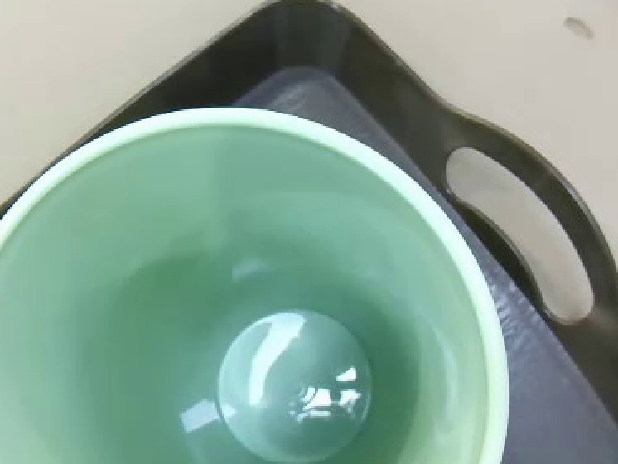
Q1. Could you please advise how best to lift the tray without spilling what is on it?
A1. Hold its handles and keep it level.

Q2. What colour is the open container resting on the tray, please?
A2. Light green.

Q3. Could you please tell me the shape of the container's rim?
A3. Round.

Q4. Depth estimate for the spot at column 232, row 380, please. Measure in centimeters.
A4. 18cm

